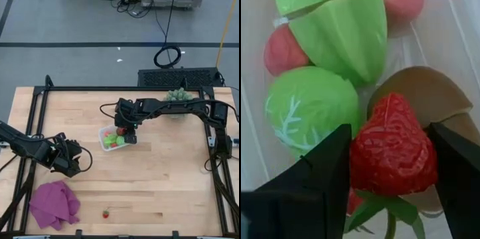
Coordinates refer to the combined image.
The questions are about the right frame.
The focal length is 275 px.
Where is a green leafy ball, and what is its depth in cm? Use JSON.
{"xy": [308, 107], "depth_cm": 11.4}
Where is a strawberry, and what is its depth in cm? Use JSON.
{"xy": [392, 156], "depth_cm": 8.4}
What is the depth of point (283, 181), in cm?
6.2
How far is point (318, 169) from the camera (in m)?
0.069
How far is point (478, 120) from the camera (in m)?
0.156
